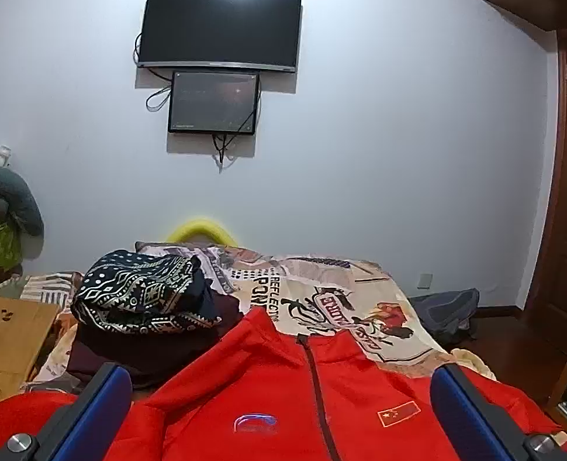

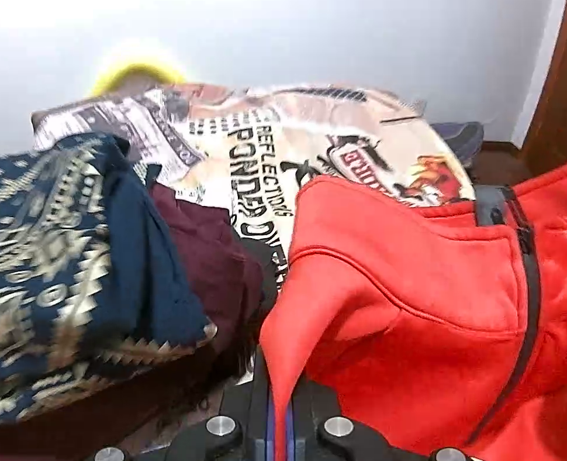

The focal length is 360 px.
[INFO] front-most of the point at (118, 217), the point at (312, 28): The point at (118, 217).
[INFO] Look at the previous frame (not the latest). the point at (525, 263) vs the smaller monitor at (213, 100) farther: The point at (525, 263).
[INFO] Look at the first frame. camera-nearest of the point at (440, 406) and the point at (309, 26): The point at (440, 406).
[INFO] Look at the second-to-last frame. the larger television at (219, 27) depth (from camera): 1.42 metres.
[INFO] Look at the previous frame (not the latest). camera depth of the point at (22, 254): 1.55 metres.
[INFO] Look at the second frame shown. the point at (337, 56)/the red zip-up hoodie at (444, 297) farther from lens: The point at (337, 56).
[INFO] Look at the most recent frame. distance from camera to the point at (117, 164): 0.19 metres.
